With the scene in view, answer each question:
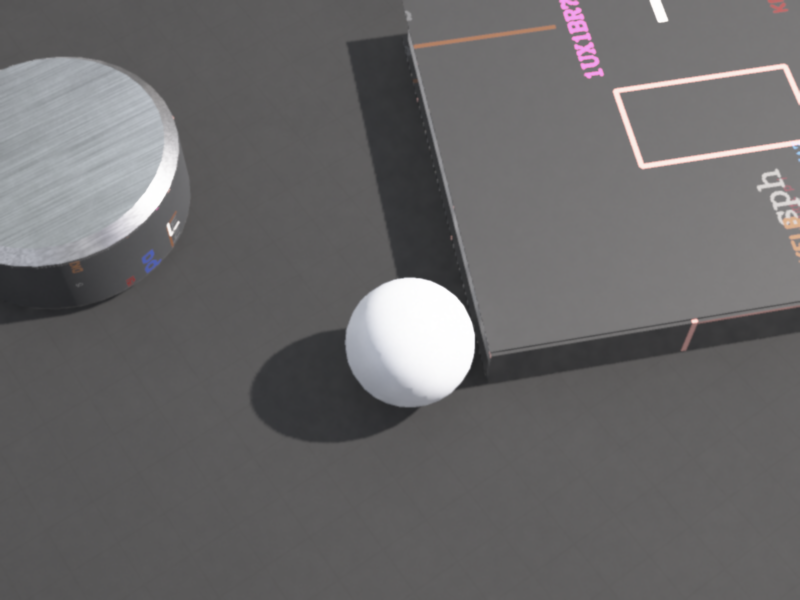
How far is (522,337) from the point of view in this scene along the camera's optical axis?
0.39 m

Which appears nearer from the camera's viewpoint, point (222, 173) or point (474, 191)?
point (474, 191)

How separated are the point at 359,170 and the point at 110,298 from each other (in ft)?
0.32

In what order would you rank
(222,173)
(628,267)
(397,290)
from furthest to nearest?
1. (222,173)
2. (628,267)
3. (397,290)

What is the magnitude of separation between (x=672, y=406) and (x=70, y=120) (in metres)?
0.22

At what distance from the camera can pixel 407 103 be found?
0.46 m

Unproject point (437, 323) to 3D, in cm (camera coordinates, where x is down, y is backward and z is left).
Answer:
(0.7, -37.0, -1.1)

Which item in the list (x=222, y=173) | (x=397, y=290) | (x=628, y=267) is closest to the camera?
(x=397, y=290)

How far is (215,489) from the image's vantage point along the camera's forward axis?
38.4cm

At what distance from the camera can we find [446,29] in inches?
17.76

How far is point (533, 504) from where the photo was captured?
381mm

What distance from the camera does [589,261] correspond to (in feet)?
1.32

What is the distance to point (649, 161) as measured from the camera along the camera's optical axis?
1.383 feet

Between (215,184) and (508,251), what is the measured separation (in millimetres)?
110

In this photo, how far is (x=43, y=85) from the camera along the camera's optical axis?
16.48 inches

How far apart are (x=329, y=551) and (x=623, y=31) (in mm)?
215

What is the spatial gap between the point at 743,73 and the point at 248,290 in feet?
0.62

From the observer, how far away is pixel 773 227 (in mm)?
408

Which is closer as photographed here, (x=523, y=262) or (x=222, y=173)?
(x=523, y=262)

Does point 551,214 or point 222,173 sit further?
point 222,173

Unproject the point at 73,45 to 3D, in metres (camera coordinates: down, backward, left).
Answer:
(-0.097, -0.473, 0.124)

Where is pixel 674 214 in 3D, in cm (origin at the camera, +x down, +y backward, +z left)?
(-2.8, -41.1, -9.0)

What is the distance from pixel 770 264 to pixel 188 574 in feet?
0.68
